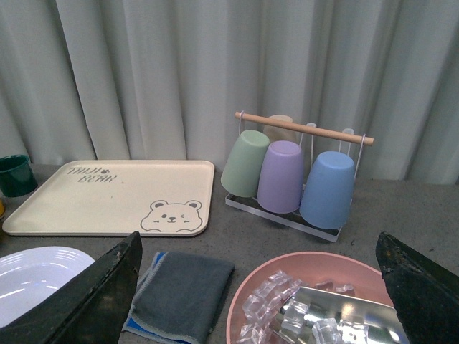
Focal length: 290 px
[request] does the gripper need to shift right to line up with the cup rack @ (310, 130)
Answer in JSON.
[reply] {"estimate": true}
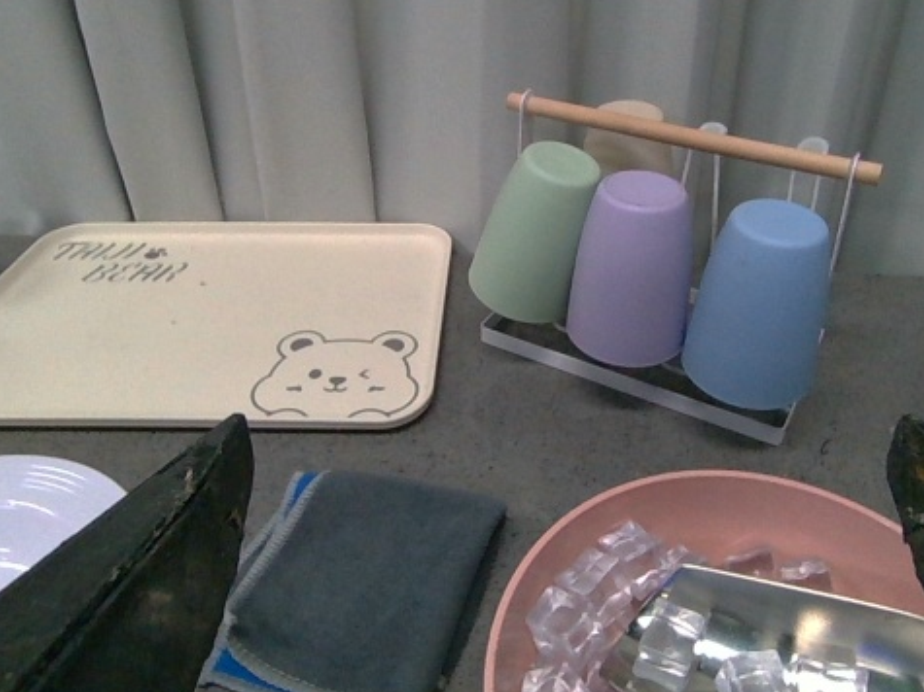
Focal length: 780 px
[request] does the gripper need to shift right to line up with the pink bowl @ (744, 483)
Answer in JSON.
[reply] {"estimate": true}
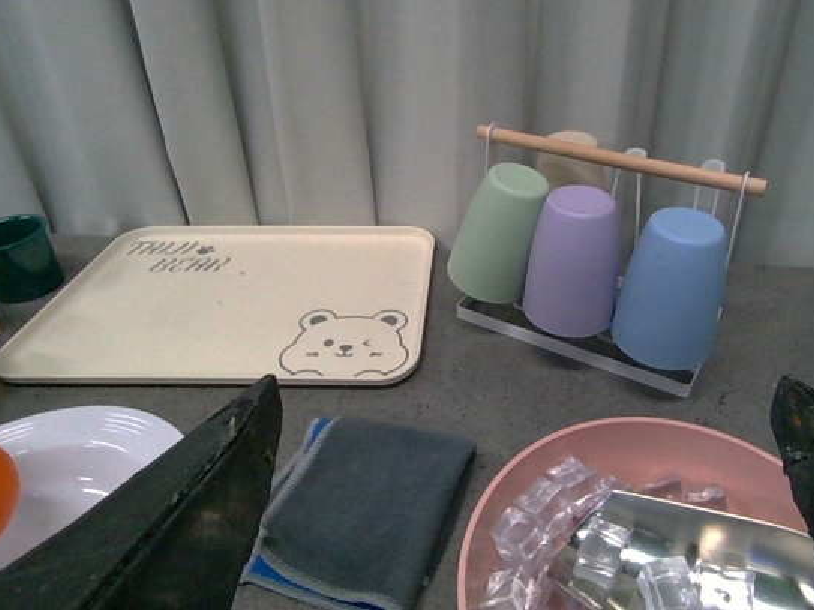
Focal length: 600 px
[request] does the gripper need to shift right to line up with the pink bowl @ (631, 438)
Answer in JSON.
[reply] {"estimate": true}
